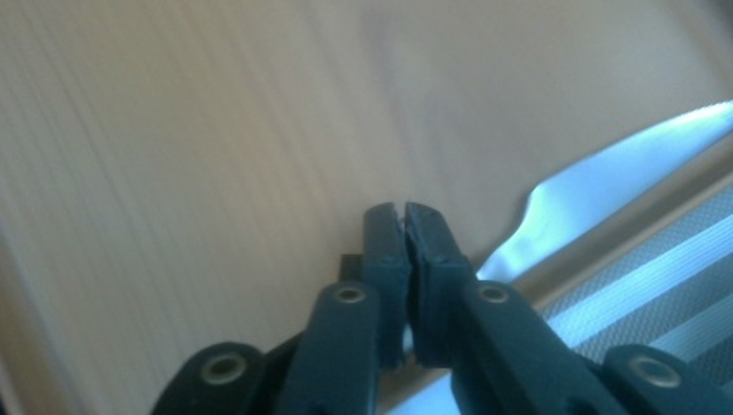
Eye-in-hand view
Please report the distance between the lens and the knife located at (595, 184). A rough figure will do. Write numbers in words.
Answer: thirteen centimetres
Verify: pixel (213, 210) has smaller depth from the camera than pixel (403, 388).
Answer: no
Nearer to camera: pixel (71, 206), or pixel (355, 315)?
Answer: pixel (355, 315)
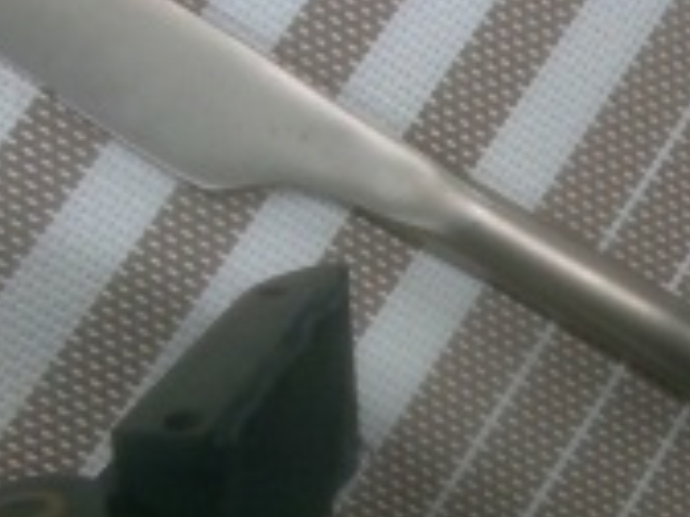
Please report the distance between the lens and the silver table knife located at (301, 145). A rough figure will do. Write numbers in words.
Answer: fourteen centimetres
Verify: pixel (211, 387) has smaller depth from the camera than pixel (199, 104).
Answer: yes
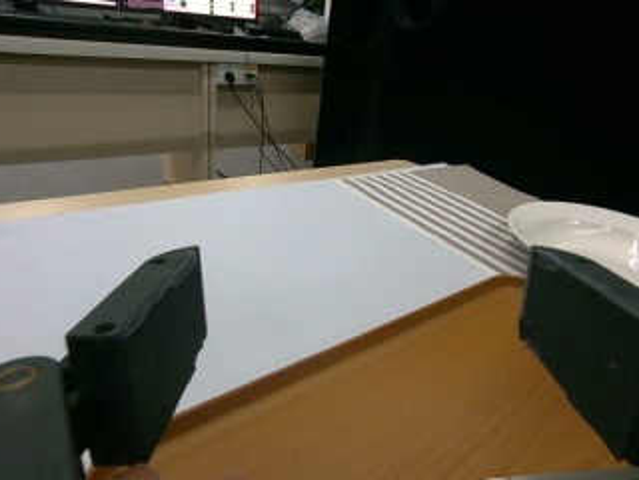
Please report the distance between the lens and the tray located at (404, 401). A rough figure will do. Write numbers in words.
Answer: twenty-seven centimetres
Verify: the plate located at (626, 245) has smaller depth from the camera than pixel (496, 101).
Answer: yes
